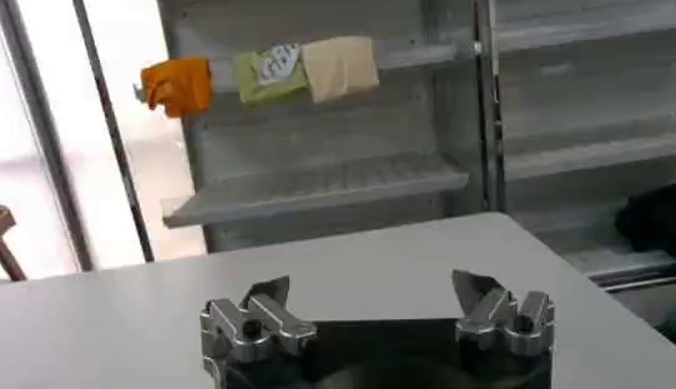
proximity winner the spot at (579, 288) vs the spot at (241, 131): The spot at (579, 288).
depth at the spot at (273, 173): 1.57 m.
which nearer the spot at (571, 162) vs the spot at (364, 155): The spot at (571, 162).
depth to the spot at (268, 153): 1.56 m.
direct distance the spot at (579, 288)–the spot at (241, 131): 1.33 m.
